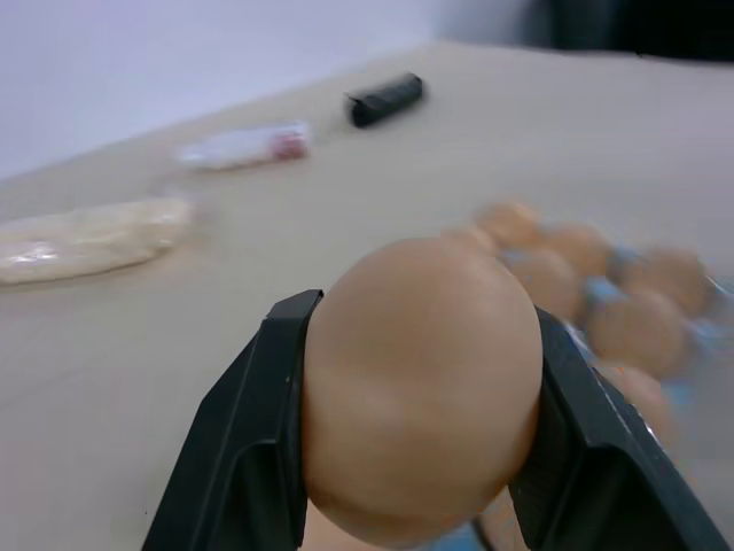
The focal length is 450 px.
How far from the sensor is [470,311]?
0.218ft

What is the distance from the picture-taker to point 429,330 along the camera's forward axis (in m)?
0.065

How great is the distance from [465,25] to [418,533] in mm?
949

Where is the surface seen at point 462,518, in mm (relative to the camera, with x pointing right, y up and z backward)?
(14, -35, -65)

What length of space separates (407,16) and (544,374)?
84.8cm

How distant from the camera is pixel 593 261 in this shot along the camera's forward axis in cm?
23.7

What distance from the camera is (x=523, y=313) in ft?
0.231

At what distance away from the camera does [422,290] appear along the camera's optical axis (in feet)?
0.221

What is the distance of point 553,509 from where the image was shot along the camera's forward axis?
6.1 centimetres

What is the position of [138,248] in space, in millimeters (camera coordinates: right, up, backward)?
(-172, 22, -338)

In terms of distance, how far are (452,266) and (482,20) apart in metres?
0.953

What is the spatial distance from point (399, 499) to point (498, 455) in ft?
0.049

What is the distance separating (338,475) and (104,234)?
34.3 centimetres

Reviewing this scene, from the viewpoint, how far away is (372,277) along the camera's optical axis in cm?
7.1

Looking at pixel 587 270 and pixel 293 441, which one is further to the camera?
pixel 587 270

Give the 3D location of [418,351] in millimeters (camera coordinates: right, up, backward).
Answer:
(7, -11, -64)

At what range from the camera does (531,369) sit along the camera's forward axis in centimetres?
6.6

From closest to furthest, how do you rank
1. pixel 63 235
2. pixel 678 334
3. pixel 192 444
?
1. pixel 192 444
2. pixel 678 334
3. pixel 63 235

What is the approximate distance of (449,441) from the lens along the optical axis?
0.061 meters

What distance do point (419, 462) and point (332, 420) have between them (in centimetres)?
1.3

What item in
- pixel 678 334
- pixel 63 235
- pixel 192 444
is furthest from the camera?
pixel 63 235

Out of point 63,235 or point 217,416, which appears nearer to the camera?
point 217,416

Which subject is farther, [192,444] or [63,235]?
[63,235]
